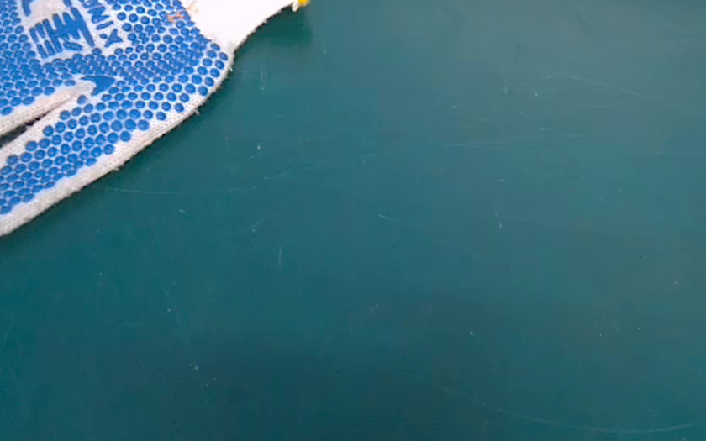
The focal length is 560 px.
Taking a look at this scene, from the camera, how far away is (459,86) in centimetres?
22.1

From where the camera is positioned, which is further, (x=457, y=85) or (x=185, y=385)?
(x=457, y=85)

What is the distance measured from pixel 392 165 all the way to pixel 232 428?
0.307 feet

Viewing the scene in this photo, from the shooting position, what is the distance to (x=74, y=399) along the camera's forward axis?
0.559 feet

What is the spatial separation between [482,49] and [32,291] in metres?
0.179

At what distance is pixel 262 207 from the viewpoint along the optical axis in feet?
0.646

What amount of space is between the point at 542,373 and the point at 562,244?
0.043 metres

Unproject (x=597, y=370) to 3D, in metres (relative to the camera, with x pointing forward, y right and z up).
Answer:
(0.169, 0.076, -0.043)

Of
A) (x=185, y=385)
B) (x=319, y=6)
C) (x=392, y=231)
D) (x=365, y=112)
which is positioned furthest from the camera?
(x=319, y=6)

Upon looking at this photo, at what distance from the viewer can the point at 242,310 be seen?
18.0cm

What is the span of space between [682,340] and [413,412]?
89 millimetres

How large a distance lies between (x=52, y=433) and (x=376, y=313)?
9.1 centimetres

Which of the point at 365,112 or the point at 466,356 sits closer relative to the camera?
the point at 466,356

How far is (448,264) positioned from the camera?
18.6 cm

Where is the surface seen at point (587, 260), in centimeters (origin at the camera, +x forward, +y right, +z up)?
(18.5, 8.0, -1.3)

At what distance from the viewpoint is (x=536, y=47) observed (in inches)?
9.05

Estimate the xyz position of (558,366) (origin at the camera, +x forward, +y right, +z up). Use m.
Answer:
(0.169, 0.064, -0.041)

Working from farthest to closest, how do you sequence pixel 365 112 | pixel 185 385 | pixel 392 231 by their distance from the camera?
1. pixel 365 112
2. pixel 392 231
3. pixel 185 385

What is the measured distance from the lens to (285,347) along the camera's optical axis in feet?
0.574

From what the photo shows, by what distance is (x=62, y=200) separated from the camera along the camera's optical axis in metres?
0.199

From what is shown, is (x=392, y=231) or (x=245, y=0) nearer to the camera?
(x=392, y=231)

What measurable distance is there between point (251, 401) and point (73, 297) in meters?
0.063

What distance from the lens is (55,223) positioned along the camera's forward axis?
0.196 meters
